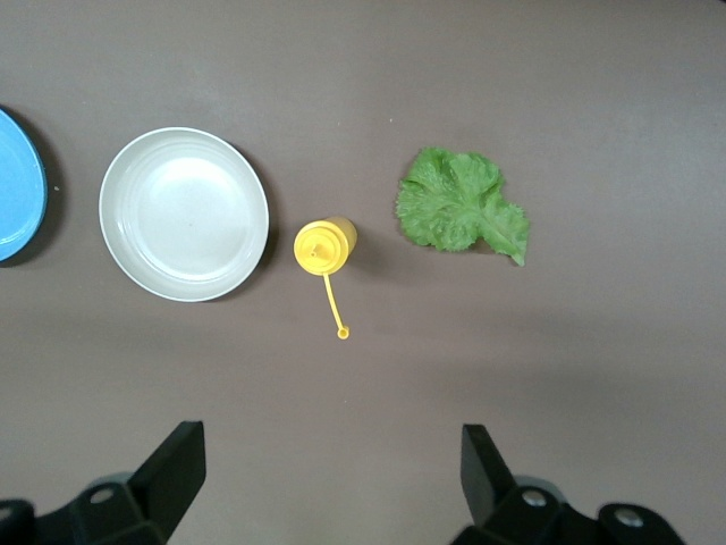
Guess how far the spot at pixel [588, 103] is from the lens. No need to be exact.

~0.48 meters.

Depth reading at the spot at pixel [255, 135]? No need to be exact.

~0.50 meters.

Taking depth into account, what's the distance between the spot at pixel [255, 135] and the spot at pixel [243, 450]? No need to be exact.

~0.40 meters.

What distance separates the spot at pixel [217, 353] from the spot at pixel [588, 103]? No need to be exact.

~0.52 meters.

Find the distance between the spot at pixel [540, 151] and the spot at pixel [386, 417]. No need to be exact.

~0.37 meters.

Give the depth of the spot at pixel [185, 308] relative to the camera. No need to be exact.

~0.55 meters.

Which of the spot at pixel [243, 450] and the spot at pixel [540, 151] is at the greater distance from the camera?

The spot at pixel [243, 450].

